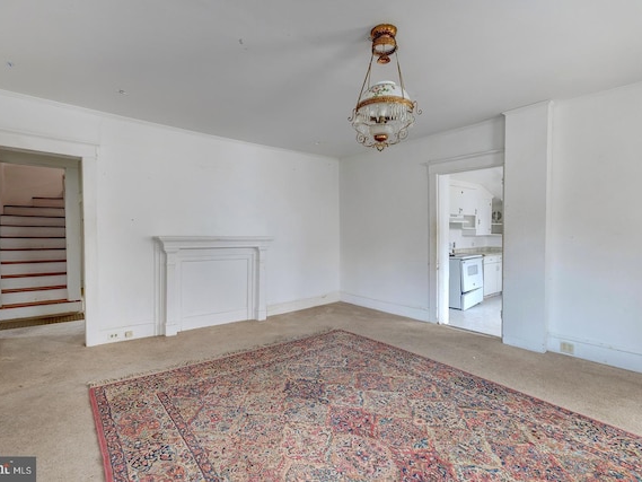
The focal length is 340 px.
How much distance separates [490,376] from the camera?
2.90 m

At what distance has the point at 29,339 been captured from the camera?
3.83 meters

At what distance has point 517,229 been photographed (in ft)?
11.9

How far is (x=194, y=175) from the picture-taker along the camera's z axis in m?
4.35

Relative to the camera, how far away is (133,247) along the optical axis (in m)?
3.89

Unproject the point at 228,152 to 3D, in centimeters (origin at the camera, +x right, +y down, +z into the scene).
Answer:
(-128, -122, 464)

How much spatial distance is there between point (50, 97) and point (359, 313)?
4477 millimetres

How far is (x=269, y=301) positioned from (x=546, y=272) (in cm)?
355

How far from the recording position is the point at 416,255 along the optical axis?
4.77 m

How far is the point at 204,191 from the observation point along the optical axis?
175 inches

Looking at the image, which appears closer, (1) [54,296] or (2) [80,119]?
(2) [80,119]

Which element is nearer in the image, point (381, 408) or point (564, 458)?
point (564, 458)

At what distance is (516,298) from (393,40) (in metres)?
2.92

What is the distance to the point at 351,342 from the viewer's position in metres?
3.76

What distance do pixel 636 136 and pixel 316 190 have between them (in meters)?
3.93

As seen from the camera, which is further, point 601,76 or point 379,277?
point 379,277

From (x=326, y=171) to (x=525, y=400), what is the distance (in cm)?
433

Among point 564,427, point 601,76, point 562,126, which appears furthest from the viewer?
point 562,126

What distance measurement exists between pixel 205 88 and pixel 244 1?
4.18 feet

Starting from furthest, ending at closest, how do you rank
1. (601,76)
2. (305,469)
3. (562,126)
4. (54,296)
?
(54,296), (562,126), (601,76), (305,469)

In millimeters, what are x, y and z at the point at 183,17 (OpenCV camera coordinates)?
(-836, -1355, 2030)

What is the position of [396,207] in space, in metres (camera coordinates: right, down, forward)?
(1.13, -0.51, 5.03)

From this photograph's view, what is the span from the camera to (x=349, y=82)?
2933mm
